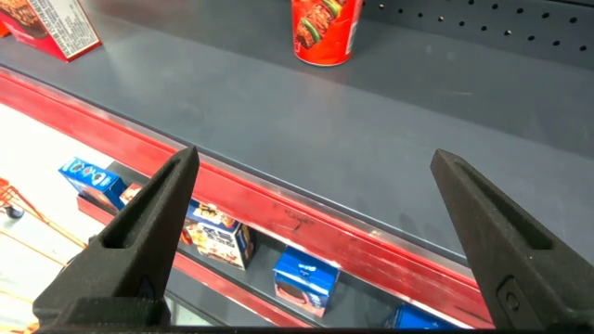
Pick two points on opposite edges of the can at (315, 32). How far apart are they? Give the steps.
Actual size: about 6.3 cm
Edges: (293, 32), (355, 32)
Apparent size = 355 - 293 = 62 px
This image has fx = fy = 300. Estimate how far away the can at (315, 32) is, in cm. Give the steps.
Distance from the camera = focal length * actual size / apparent size = 300 * 6.3 / 62 = 30.5 cm
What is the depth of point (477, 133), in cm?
26.7
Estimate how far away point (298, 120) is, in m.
0.278
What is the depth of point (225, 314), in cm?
78.9
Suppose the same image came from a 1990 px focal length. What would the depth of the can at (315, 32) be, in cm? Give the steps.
Distance from the camera = focal length * actual size / apparent size = 1990 * 6.3 / 62 = 202.2 cm
